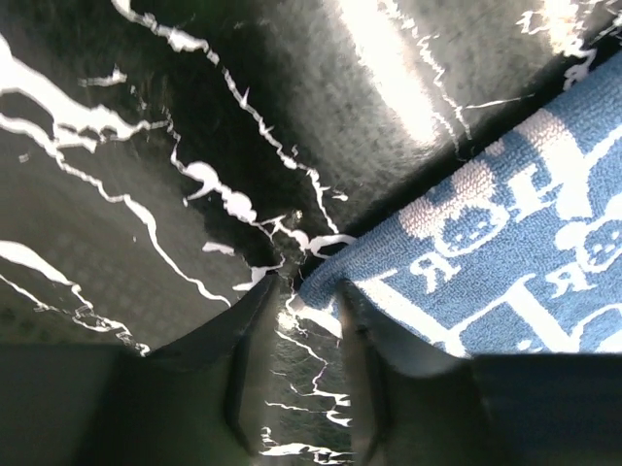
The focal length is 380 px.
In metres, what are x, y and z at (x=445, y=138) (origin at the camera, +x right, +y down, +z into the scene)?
(0.044, -0.032, 0.123)

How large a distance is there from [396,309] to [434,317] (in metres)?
0.019

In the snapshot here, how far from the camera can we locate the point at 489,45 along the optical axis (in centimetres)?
10.7

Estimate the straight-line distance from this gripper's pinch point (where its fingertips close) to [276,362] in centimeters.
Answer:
5.7

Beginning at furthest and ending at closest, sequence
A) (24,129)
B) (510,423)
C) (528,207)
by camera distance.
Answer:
1. (528,207)
2. (24,129)
3. (510,423)

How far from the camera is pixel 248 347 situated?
8.7cm

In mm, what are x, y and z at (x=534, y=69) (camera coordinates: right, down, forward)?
(67, -51, 113)

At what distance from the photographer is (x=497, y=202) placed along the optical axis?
122 mm

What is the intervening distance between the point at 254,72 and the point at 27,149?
0.068 meters

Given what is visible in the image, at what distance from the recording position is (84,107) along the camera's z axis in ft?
0.335

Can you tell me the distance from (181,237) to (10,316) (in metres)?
0.077

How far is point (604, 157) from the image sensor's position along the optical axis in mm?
116

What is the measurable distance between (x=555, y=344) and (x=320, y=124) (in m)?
0.162

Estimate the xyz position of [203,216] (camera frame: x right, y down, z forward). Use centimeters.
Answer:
(-3.7, -0.7, 12.8)

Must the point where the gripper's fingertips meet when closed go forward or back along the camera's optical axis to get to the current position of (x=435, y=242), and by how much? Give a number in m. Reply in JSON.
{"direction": "back", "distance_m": 0.019}

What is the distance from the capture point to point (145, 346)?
0.163 metres

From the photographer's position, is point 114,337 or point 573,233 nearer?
point 573,233

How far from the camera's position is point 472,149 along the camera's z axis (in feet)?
0.418

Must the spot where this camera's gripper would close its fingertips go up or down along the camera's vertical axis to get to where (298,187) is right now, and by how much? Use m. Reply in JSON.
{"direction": "up", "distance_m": 0.036}

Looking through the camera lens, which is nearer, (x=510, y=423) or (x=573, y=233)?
(x=510, y=423)

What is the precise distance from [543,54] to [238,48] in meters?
0.089

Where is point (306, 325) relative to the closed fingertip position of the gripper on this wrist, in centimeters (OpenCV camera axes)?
(-0.1, 2.1, 2.1)

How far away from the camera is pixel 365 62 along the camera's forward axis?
0.106 m

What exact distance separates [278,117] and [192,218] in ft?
0.149

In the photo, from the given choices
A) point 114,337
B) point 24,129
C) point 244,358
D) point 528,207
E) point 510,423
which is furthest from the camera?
point 114,337

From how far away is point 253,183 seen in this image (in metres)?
0.124

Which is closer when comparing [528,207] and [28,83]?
[28,83]
